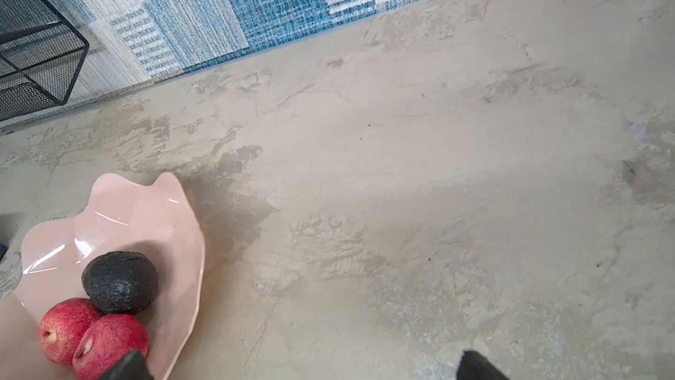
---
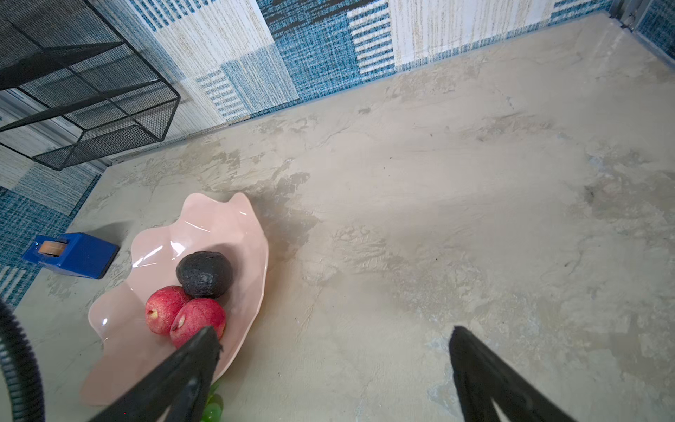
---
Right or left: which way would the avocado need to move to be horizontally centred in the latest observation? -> right
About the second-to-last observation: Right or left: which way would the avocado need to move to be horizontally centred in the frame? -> right
